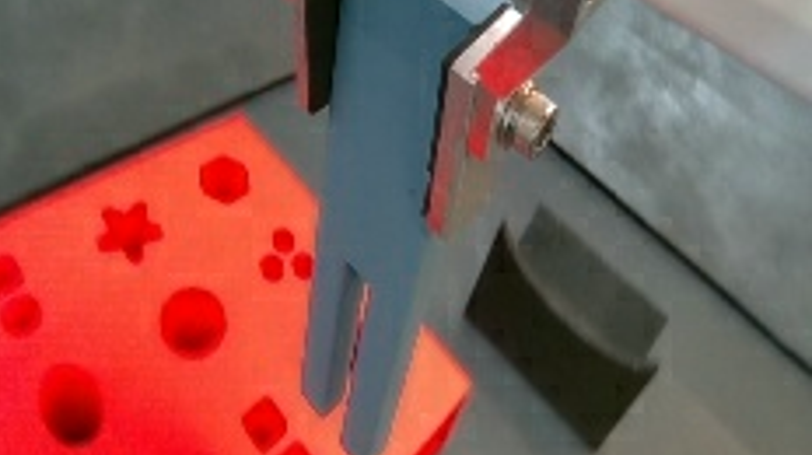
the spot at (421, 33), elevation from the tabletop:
9.5 in
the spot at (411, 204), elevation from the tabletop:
8.2 in
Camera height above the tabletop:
11.8 in
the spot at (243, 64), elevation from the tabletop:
0.8 in
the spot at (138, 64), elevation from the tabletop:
1.6 in
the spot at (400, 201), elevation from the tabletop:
8.1 in
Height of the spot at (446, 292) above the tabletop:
0.0 in
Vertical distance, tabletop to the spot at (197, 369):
1.9 in
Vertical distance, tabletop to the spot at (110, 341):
1.9 in
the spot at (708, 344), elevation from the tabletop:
0.0 in
